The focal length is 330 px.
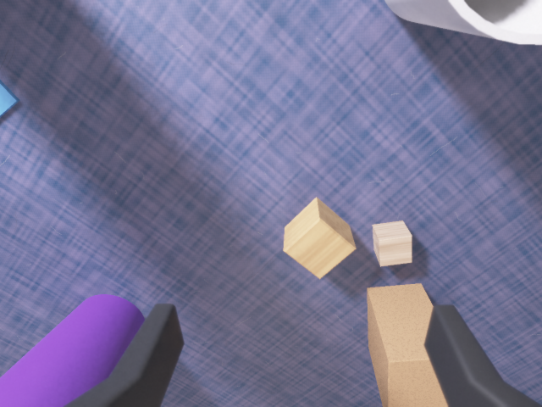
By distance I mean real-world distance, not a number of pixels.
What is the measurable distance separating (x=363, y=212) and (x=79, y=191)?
0.219m

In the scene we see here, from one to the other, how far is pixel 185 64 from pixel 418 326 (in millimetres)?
245

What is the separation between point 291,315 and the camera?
11.96 inches

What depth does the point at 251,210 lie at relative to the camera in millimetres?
260

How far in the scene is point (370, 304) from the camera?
27.2cm

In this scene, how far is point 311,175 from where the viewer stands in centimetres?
24.4

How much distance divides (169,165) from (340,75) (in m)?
0.136

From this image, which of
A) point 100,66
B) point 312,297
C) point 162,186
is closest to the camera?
point 100,66

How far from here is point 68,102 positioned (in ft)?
0.769

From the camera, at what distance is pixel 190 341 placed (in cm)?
32.6

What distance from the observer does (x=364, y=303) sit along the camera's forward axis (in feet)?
0.959

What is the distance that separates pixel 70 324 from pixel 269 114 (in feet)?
0.732

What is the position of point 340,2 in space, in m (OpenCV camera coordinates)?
(0.042, -0.120, 0.196)

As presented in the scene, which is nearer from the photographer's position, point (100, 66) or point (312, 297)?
point (100, 66)

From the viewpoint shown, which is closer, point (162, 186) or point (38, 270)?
point (162, 186)

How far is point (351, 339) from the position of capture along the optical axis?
312 mm

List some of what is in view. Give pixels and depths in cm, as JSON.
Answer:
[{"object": "block", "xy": [392, 243], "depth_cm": 23.6}, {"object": "cup", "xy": [69, 356], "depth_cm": 24.0}, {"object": "box", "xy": [401, 346], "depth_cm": 22.5}]

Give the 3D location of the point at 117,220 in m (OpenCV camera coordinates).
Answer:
(-0.121, 0.013, 0.272)
